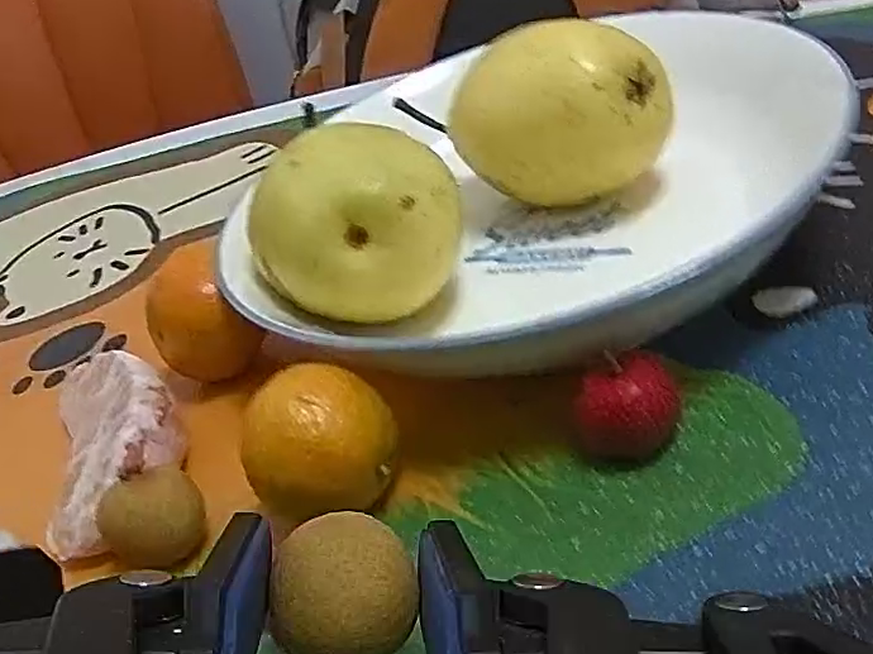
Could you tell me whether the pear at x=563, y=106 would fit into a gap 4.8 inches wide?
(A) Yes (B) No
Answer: (A) Yes
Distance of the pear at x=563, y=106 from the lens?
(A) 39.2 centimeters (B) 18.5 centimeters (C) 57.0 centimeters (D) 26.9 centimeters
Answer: (D) 26.9 centimeters
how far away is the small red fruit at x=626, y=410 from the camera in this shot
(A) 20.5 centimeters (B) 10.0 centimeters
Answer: (A) 20.5 centimeters
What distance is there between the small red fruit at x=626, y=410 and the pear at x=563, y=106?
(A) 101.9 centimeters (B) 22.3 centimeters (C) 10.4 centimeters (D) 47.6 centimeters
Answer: (C) 10.4 centimeters
